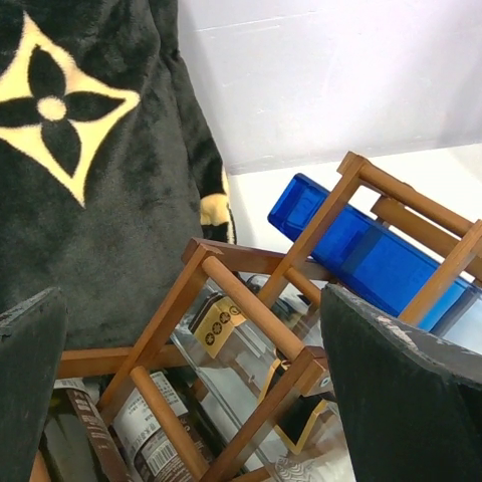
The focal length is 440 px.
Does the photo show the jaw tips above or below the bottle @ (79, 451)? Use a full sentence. In the photo, the jaw tips are above the bottle @ (79, 451).
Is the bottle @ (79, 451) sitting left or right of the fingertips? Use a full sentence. For alignment with the bottle @ (79, 451), the direction of travel is left.
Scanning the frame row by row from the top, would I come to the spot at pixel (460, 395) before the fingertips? No.
